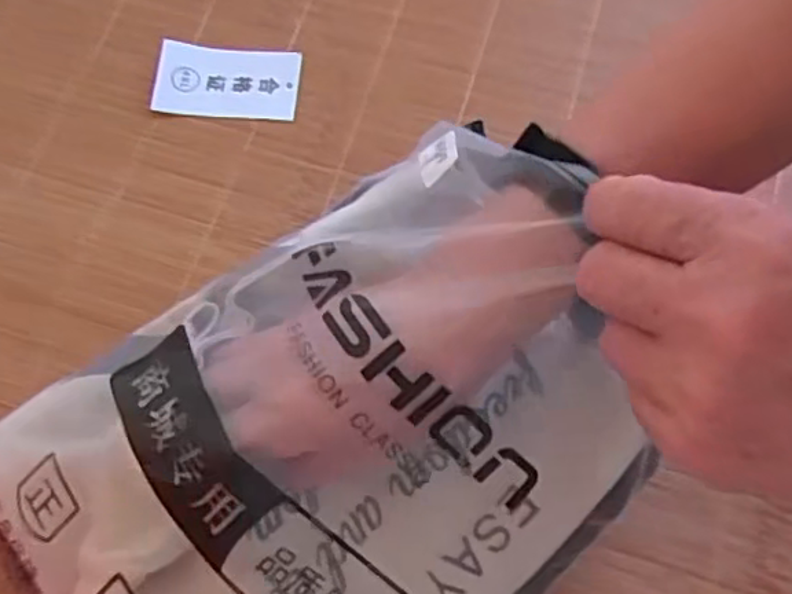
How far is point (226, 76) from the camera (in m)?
0.513
